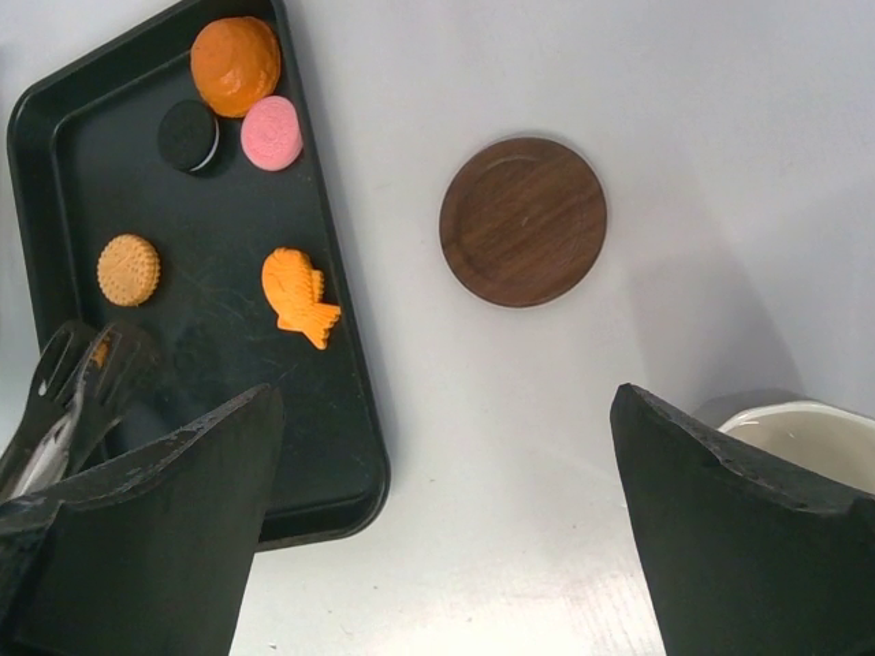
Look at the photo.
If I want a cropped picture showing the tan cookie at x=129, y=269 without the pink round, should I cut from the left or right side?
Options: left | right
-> right
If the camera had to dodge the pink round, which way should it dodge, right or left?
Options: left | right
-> right
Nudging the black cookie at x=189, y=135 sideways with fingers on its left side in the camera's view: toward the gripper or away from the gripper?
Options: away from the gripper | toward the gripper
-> toward the gripper
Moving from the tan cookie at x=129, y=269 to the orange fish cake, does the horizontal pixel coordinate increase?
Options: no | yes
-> yes
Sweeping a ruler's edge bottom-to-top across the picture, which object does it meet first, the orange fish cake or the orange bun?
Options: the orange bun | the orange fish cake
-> the orange fish cake
